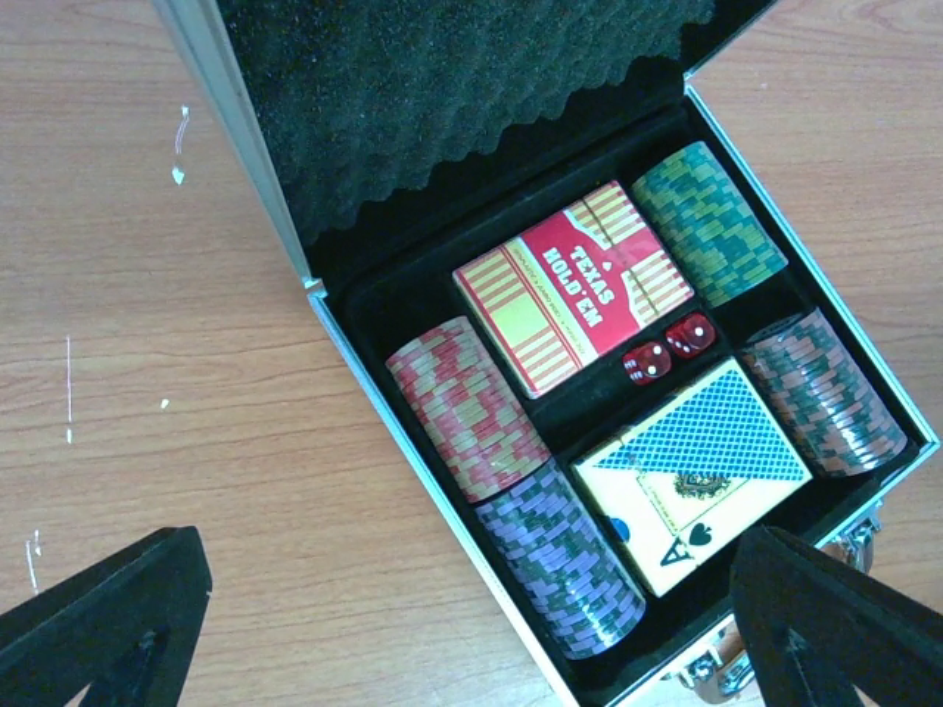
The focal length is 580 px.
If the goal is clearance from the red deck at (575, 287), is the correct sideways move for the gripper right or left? Left.
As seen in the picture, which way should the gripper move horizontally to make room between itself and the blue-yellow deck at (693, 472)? Left.
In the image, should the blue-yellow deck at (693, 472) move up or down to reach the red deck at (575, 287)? Up.
